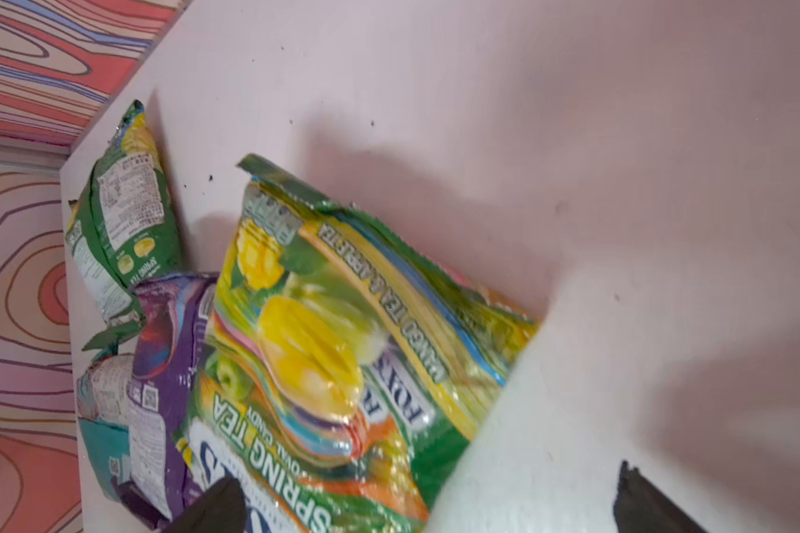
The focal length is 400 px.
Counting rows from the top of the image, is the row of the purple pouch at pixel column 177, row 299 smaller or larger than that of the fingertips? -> smaller
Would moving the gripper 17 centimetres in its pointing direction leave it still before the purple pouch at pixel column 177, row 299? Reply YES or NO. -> NO
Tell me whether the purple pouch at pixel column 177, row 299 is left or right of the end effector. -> left
